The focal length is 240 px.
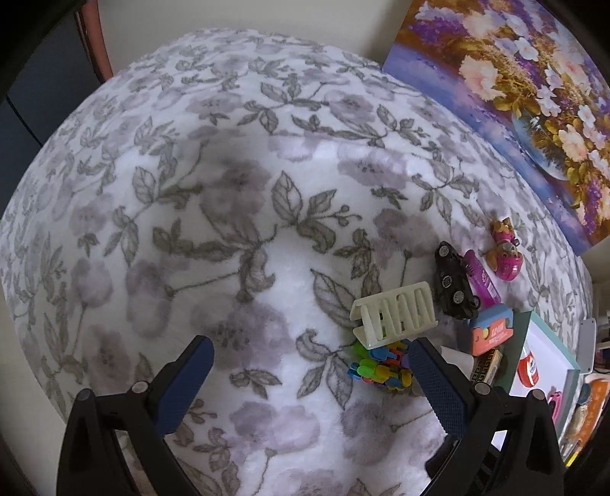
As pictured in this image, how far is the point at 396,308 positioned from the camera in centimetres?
13.0

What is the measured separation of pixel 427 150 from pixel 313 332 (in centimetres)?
24.1

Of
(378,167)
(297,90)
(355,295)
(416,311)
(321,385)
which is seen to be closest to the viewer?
(416,311)

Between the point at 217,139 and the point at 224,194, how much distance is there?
2.72 inches

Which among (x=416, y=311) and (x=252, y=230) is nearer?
(x=416, y=311)

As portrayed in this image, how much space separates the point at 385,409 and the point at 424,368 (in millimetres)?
92

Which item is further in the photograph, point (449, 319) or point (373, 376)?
point (449, 319)

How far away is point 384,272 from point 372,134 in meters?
0.158

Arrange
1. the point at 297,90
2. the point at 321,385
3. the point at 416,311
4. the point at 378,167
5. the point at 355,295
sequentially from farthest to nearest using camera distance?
1. the point at 297,90
2. the point at 378,167
3. the point at 355,295
4. the point at 321,385
5. the point at 416,311

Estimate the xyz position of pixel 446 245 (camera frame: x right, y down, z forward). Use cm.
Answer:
(11.7, -2.0, 17.5)

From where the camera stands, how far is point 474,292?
18.9 centimetres

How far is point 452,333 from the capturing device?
0.177m

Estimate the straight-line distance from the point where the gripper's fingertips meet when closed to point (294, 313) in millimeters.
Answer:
36

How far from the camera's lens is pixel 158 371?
0.138 metres

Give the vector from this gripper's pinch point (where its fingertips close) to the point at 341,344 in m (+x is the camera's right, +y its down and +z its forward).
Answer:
(0.024, 0.020, 0.033)

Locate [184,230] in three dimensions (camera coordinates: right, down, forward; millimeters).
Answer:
(-100, -31, 168)

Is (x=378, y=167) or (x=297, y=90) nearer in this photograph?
(x=378, y=167)

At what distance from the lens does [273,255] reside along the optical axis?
0.173 m

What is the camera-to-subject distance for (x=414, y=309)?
130 millimetres

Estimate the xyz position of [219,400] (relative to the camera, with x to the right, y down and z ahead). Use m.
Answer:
(-0.065, 0.095, 0.141)

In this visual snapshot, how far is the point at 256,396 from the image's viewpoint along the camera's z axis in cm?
14.6

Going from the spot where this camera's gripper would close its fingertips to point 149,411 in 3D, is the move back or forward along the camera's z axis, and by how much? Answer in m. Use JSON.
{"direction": "back", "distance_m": 0.076}

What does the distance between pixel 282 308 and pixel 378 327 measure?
70 millimetres

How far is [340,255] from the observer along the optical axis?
7.12 inches

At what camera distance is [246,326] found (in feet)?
0.518

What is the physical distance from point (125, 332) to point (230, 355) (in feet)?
0.305

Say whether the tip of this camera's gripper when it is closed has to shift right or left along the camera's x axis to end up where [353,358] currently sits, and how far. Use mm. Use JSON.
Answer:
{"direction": "right", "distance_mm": 33}
